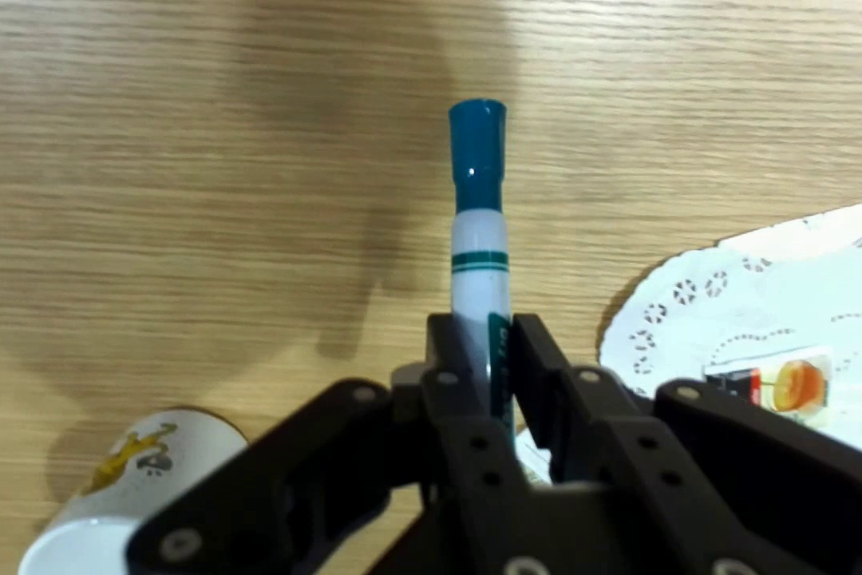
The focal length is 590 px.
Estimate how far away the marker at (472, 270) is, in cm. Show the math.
Physical size ~ 1.7 cm
Endpoints: (451, 271), (508, 269)
Apparent size = sqrt((508 - 451)**2 + (271 - 269)**2) = 57 px
Distance = focal length * physical size / apparent size = 590 * 1.7 / 57 = 17.6 cm
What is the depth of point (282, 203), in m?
0.271
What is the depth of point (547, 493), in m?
0.094
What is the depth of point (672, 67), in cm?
24.7
